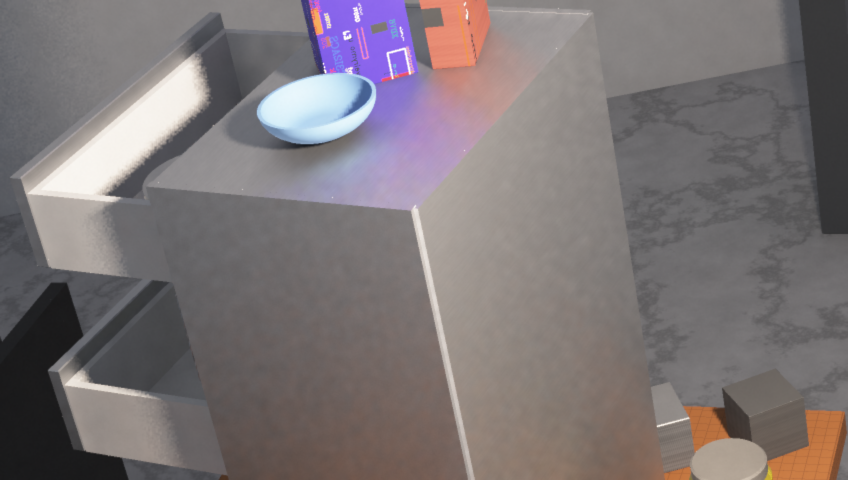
Prompt: What distance is there between point column 371, row 300 and the bowl located at column 317, row 107?
Response: The distance separating point column 371, row 300 and the bowl located at column 317, row 107 is roughly 0.6 feet.

Prompt: Estimate how far from the lens point column 584, row 463 is.
Response: The distance from the camera to point column 584, row 463 comes out to 5.9 feet.

Prompt: Report the depth value at point column 678, row 95.
Response: Point column 678, row 95 appears at a camera distance of 14.2 feet.

Prompt: I'd like to know the distance between the box located at column 672, row 428 and the cube located at column 767, row 413.
Response: The vector from the box located at column 672, row 428 to the cube located at column 767, row 413 has a length of 0.3 feet.

Prompt: Depth reading at the cube located at column 767, row 413?
Response: The camera is separated from the cube located at column 767, row 413 by 6.4 feet.

Prompt: How much more depth does the box located at column 672, row 428 have than the bowl located at column 317, row 107?
Response: From the viewpoint, the box located at column 672, row 428 is farther than the bowl located at column 317, row 107 by approximately 1.0 feet.

Prompt: What is the Euclidean distance between point column 650, row 304 and point column 584, row 463?
Response: Point column 650, row 304 and point column 584, row 463 sit about 6.1 feet from each other.

